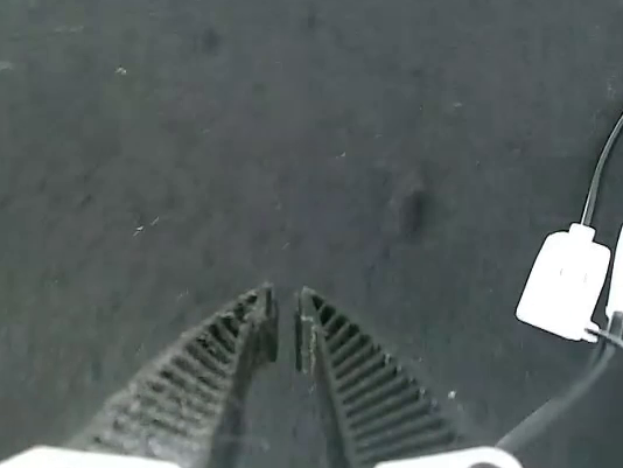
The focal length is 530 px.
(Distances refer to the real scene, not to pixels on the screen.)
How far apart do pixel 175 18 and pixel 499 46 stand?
0.177m

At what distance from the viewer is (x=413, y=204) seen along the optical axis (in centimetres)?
28.5

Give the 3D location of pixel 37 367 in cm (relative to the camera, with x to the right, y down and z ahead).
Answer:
(-15.2, 7.4, 29.9)

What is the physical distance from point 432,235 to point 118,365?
18.6 centimetres

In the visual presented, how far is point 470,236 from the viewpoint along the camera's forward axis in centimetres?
28.3

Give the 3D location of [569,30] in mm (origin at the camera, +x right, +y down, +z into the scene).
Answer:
(137, -108, 278)

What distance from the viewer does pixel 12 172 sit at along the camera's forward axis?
0.980 ft

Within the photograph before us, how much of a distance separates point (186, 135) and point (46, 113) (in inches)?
3.13

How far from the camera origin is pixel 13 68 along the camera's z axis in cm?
29.8

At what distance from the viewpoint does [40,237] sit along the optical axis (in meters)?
0.298

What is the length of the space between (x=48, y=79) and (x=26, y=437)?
0.652 ft

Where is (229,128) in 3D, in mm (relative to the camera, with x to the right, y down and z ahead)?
(-45, -58, 291)

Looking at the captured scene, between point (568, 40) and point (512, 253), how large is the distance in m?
0.117

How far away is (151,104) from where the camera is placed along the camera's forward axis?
293 millimetres

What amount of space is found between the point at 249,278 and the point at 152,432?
0.207m

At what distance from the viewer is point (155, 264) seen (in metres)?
0.294

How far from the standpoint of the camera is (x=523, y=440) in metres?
0.281

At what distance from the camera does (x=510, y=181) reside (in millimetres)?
281
